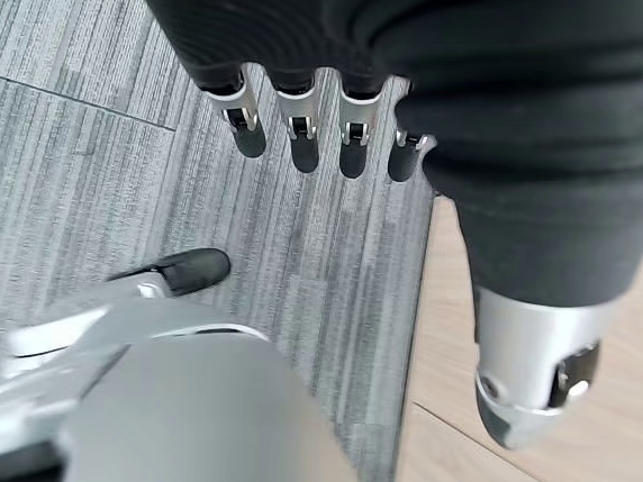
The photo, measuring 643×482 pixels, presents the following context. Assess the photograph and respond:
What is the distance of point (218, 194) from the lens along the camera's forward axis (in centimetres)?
58.5

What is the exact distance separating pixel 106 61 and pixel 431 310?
678 millimetres

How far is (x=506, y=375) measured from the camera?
0.258 feet

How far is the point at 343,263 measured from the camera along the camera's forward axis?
2.122 feet

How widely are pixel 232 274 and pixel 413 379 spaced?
393mm

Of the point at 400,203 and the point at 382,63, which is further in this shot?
the point at 400,203

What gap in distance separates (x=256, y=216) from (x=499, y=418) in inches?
21.47

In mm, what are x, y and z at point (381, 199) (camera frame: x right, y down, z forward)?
(117, -80, 681)

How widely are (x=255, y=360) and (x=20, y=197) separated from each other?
0.56 m

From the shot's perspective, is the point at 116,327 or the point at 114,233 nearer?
the point at 116,327

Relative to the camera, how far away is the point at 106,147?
54.2 cm

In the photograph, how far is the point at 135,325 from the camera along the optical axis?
0.532 ft

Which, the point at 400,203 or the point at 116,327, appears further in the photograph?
the point at 400,203

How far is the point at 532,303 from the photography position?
6.7cm

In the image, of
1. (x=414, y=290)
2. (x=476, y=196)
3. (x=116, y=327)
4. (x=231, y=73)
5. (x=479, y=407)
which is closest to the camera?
(x=476, y=196)

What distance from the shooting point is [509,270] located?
6.5cm

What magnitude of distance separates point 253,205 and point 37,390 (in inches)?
19.64

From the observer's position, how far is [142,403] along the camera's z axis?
0.10m

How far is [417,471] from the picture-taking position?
0.60 m

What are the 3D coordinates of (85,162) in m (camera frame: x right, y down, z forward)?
(-0.347, -0.116, 0.533)

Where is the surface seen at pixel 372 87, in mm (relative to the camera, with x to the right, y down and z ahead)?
(20, -59, 137)

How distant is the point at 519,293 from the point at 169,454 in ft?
0.29

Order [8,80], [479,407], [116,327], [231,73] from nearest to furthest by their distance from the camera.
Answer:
[479,407], [231,73], [116,327], [8,80]
